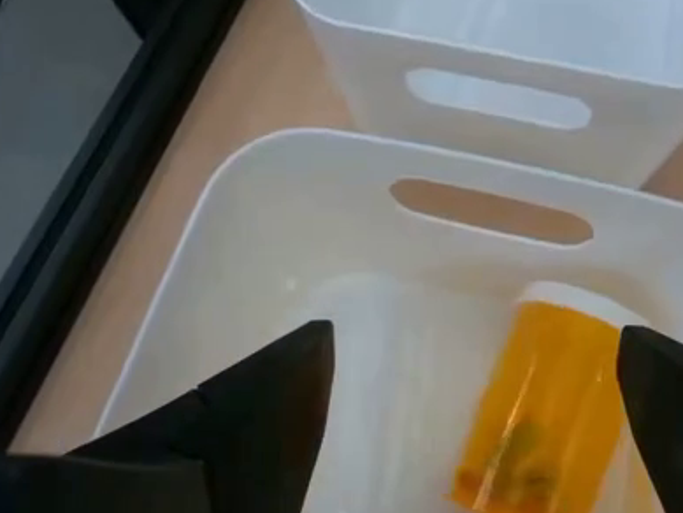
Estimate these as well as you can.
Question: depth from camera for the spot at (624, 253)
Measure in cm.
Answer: 14.4

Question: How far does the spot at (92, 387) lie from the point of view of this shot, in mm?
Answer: 222

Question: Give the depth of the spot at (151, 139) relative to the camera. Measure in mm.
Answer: 251

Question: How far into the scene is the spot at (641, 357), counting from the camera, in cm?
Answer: 8.9

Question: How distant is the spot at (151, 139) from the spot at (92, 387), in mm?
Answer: 101

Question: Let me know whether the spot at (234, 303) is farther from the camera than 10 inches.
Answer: No

